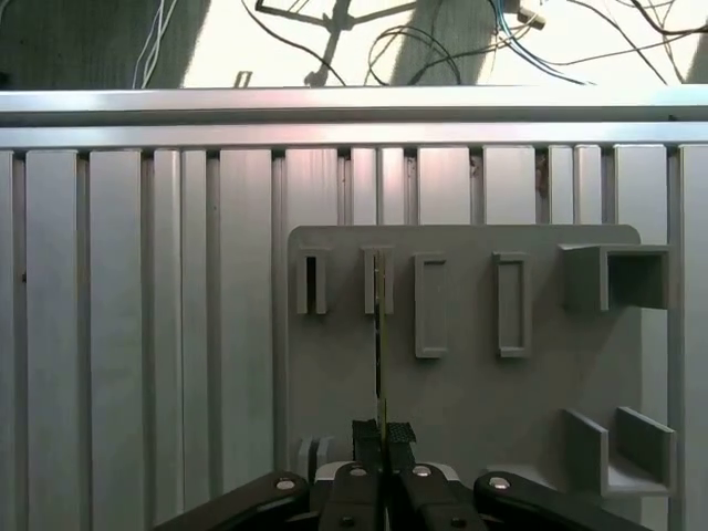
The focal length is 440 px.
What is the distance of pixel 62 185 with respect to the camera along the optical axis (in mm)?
265

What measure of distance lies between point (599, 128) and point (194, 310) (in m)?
0.268

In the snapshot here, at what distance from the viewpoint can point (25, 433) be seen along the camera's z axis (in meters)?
0.264

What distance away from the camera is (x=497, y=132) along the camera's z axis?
0.864ft

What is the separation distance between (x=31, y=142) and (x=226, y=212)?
0.418ft

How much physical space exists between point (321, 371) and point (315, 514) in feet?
0.505

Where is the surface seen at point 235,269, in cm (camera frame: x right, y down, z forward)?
(-7.0, -0.2, 26.4)

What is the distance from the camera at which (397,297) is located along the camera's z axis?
253 millimetres

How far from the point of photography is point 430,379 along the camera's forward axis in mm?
256

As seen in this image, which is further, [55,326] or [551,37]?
[551,37]

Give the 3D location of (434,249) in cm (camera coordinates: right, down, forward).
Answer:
(4.8, -1.3, 25.5)

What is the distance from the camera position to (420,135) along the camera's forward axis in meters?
0.264

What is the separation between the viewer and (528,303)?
245 mm

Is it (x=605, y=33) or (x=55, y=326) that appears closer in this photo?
(x=55, y=326)

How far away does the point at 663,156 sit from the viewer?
10.32 inches

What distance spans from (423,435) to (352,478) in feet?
0.507

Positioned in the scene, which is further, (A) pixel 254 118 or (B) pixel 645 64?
(B) pixel 645 64

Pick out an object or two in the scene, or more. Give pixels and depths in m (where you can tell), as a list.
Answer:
- ribbed aluminium table (143, 332): 0.265 m
- ram (377, 332)
